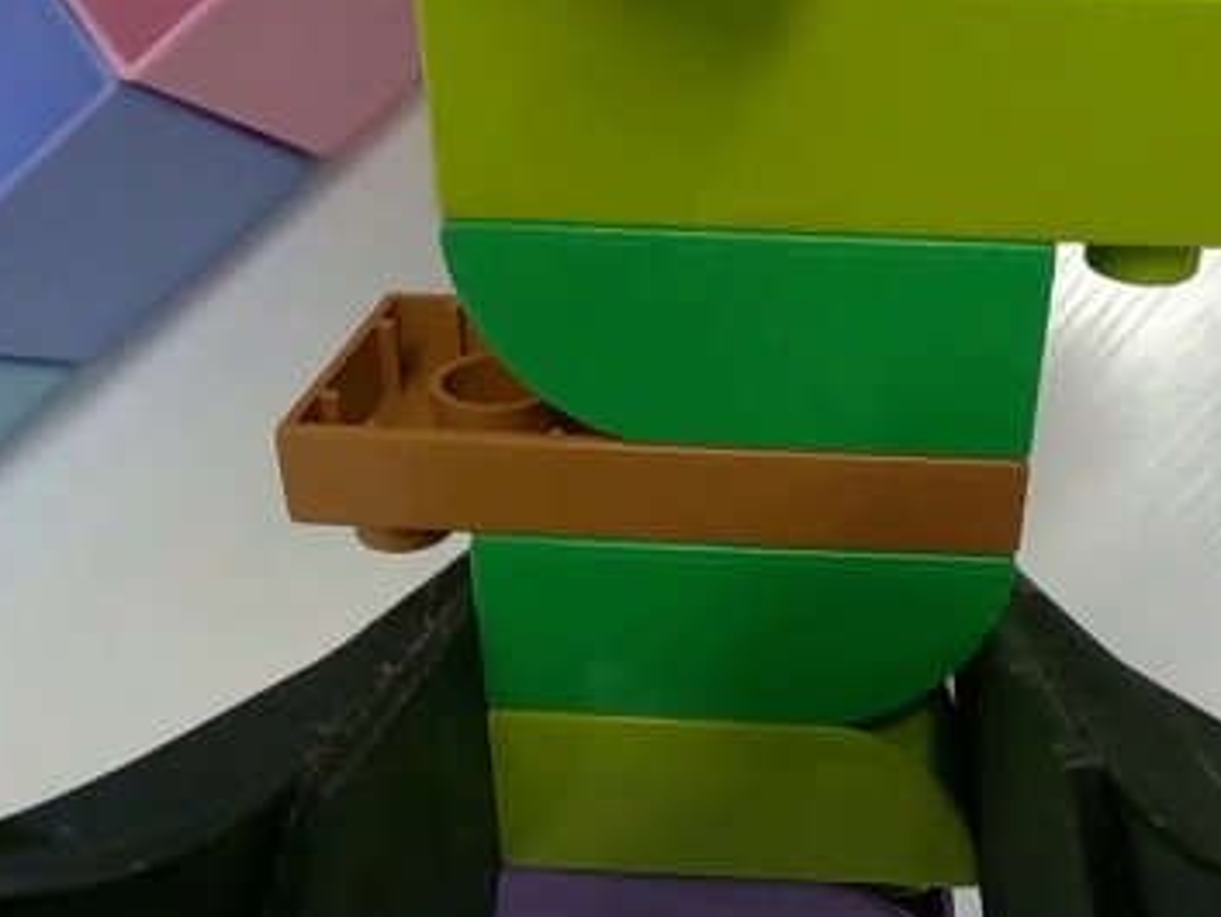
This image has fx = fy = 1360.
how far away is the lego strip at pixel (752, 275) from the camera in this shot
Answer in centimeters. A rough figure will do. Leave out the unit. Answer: 11
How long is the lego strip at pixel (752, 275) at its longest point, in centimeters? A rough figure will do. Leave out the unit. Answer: 5
